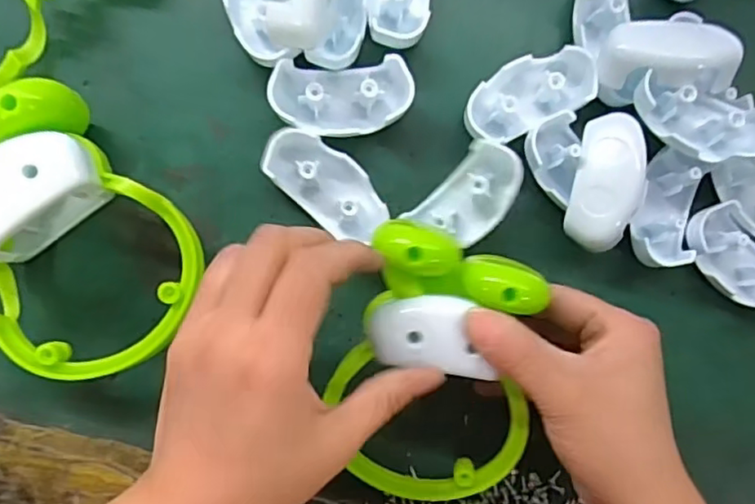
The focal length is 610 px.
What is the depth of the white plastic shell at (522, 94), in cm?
31.0
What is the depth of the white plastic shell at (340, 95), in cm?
30.1
